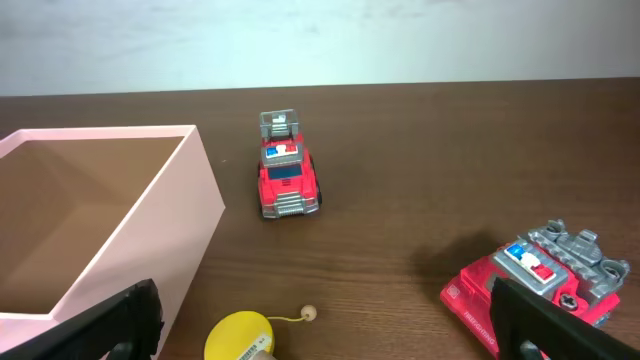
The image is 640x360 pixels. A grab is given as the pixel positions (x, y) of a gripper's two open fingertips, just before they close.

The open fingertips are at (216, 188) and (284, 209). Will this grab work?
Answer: No

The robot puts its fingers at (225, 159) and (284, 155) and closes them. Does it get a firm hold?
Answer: No

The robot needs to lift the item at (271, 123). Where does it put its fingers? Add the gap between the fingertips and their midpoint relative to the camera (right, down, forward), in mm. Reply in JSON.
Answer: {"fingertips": [[251, 156], [314, 152]], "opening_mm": 64, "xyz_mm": [-35, -25, 332]}

